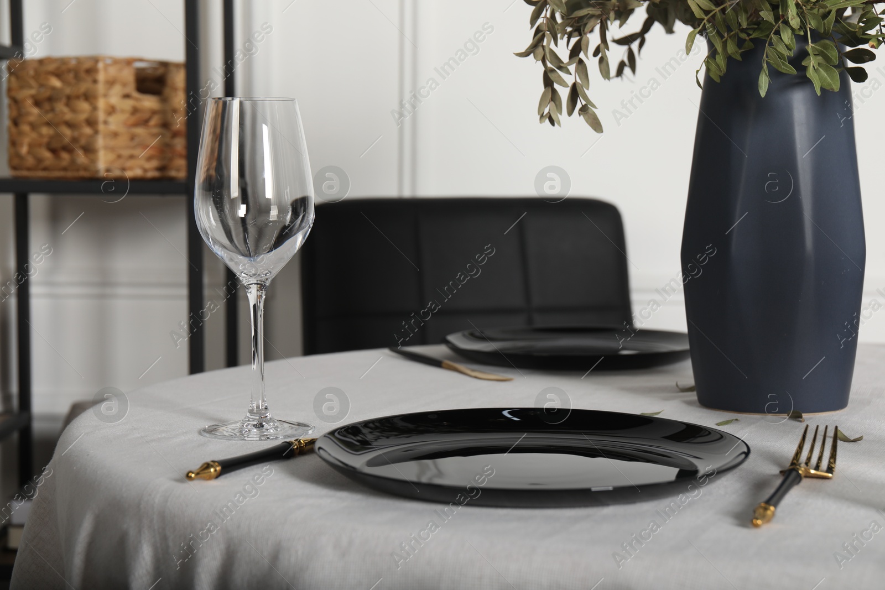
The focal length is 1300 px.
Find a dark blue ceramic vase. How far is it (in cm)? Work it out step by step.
Location: (774, 244)
Edges: (759, 42), (774, 411)
Size in the image = √((774 − 759)² + (411 − 42)²) = 369 px
Physical size ≈ 28.6 cm
Depth = focal length × physical size / size in the image = 1300 × 28.6 / 369 = 100.8 cm
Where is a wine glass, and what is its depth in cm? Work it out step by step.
Location: (255, 222)
Edges: (252, 100), (258, 439)
Size in the image = √((258 − 252)² + (439 − 100)²) = 339 px
Physical size ≈ 23.5 cm
Depth = focal length × physical size / size in the image = 1300 × 23.5 / 339 = 90.1 cm
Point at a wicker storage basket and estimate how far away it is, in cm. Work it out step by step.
Location: (97, 119)
Edges: (9, 116), (184, 120)
Size in the image = √((184 − 9)² + (120 − 116)²) = 175 px
Physical size ≈ 25.6 cm
Depth = focal length × physical size / size in the image = 1300 × 25.6 / 175 = 190.2 cm
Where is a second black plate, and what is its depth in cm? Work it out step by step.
Location: (571, 348)
Edges: (445, 342), (688, 349)
Size in the image = √((688 − 445)² + (349 − 342)²) = 243 px
Physical size ≈ 24.4 cm
Depth = focal length × physical size / size in the image = 1300 × 24.4 / 243 = 130.5 cm
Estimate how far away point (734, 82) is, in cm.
100.5
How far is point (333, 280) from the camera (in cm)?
189.5
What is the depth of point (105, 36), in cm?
218.6
